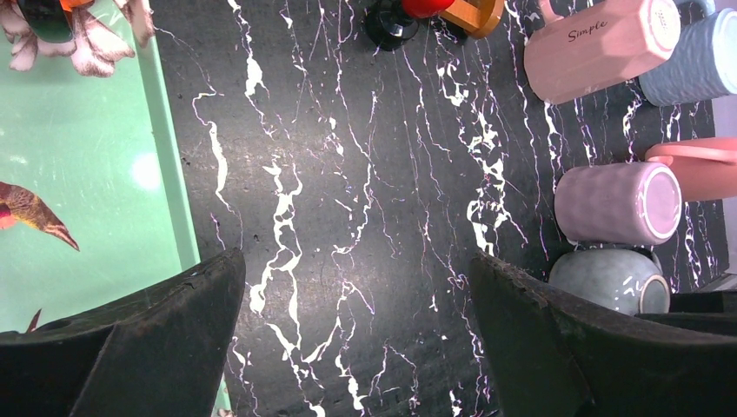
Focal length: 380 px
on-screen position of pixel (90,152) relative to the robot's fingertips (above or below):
above
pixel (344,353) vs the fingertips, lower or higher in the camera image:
lower
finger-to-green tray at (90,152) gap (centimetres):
18.5
